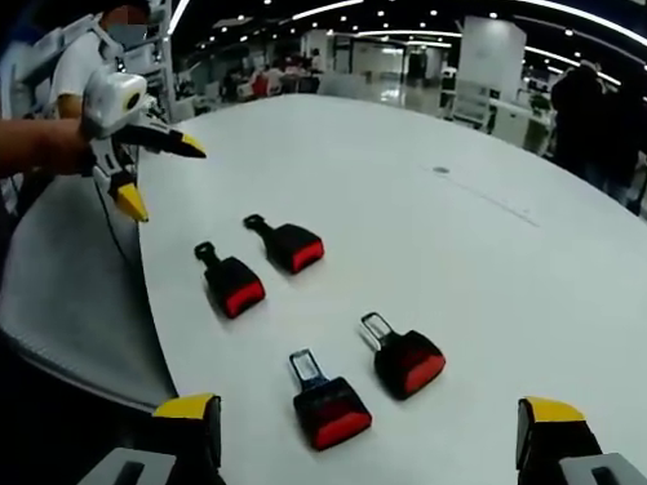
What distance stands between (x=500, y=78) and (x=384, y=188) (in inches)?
170.93

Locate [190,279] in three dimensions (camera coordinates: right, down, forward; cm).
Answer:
(-17.9, 4.5, 33.5)

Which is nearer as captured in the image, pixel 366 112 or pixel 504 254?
pixel 504 254

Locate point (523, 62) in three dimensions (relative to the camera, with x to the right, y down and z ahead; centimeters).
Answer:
(286.9, -290.6, 266.4)

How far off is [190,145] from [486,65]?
15.241 ft

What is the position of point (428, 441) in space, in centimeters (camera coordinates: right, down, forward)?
(8.0, 16.1, 16.7)

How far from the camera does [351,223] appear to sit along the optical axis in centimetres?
41.0

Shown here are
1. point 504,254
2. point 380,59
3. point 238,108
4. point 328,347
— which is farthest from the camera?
point 380,59

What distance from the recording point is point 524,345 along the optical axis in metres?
0.224

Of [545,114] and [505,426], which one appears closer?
[505,426]

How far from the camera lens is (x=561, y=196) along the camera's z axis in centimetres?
51.1

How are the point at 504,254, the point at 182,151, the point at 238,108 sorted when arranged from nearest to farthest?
the point at 182,151
the point at 504,254
the point at 238,108

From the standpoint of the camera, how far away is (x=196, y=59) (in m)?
4.278

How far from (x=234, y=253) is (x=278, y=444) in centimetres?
25.7

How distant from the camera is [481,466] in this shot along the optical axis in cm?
13.8

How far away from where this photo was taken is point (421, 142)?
74.8cm

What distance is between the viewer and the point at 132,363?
22.5 centimetres

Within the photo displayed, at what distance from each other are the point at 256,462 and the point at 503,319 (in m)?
0.292

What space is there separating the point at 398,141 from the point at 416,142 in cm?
5.6

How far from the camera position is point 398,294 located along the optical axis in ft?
0.971

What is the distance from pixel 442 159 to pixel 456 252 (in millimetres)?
390

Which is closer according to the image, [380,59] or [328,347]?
[328,347]

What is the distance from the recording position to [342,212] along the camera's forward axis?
17.26 inches
